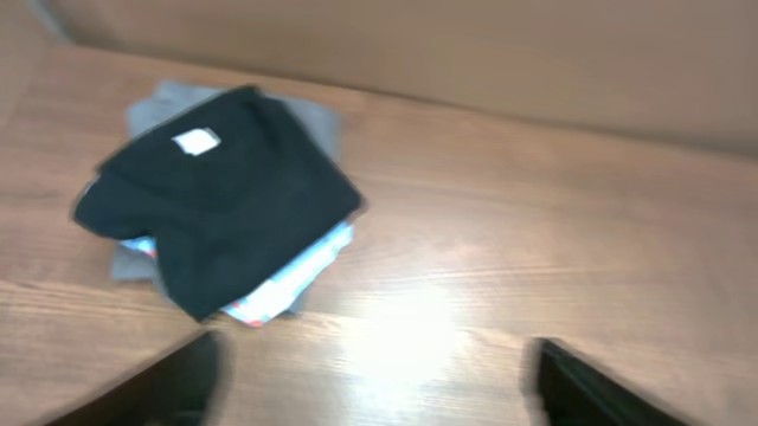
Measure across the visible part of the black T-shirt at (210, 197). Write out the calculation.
Physical size ≈ 20.3 cm
Endpoints: (159, 126), (269, 277)
Size in the image = √((269 - 159)² + (277 - 126)²) = 187 px
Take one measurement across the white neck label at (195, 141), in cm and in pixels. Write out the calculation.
Physical size ≈ 3.8 cm
Endpoints: (180, 148), (215, 134)
Size in the image = √((215 - 180)² + (148 - 134)²) = 38 px
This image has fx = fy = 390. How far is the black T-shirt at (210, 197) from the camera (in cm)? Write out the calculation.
Depth = focal length × physical size / size in the image = 390 × 20.3 / 187 = 42.3 cm
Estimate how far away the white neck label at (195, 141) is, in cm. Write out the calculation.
Depth = focal length × physical size / size in the image = 390 × 3.8 / 38 = 39.0 cm
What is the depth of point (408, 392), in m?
0.492
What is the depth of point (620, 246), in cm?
62.3
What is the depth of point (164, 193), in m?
0.374
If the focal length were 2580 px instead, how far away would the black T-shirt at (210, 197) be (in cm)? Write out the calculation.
Depth = focal length × physical size / size in the image = 2580 × 20.3 / 187 = 280.1 cm
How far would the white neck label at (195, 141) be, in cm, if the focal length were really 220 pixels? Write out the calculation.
Depth = focal length × physical size / size in the image = 220 × 3.8 / 38 = 22.0 cm
